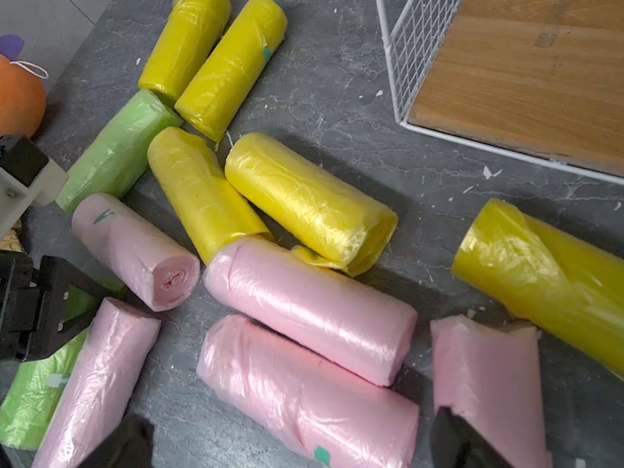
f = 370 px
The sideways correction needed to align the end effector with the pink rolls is 2 millimeters right.
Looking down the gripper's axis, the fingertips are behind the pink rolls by 82 millimeters.
